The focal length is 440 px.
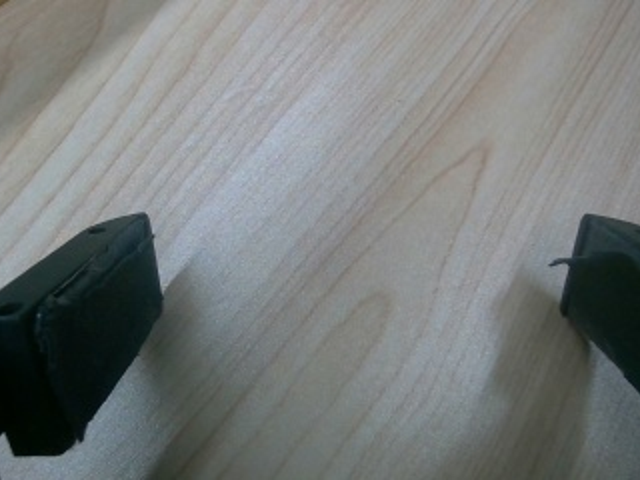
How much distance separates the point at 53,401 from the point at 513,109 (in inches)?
4.77

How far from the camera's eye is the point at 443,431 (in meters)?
0.086

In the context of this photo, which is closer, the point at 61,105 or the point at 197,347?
the point at 197,347

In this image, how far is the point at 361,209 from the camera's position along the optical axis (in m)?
0.106

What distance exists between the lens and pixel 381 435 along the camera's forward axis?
8.6cm

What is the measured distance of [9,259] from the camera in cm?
10.3

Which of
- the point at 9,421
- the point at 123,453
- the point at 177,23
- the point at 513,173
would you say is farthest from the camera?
the point at 177,23

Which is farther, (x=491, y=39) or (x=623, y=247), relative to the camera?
(x=491, y=39)

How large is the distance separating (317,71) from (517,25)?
64mm

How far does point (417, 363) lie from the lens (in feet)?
0.301

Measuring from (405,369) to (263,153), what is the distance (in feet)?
0.209

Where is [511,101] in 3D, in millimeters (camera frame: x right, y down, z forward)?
(53, -39, 119)

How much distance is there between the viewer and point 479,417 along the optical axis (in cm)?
8.7

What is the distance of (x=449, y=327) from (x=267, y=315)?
4.0cm

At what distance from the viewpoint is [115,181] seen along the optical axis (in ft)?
0.363

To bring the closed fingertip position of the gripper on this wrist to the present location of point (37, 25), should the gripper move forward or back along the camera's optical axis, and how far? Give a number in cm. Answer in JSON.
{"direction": "forward", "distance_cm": 2.1}

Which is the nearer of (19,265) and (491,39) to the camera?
(19,265)

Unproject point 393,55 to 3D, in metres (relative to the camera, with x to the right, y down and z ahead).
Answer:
(0.021, -0.054, 0.126)

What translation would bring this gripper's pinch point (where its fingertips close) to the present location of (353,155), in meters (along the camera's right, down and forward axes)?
(-0.003, -0.024, 0.001)

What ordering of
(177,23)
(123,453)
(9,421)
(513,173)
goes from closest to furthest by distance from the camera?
(9,421)
(123,453)
(513,173)
(177,23)

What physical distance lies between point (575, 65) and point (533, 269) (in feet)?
0.220

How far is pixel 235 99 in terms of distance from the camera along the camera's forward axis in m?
0.120

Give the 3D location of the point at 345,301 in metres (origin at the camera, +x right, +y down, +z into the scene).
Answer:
(0.006, 0.014, 0.097)

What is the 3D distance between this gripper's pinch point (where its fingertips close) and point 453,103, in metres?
0.047

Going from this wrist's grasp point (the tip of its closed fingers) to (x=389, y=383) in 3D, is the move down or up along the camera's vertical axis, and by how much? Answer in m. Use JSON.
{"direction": "down", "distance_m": 0.028}

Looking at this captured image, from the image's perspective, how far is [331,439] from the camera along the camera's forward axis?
3.40 inches

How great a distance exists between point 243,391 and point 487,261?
0.062 meters
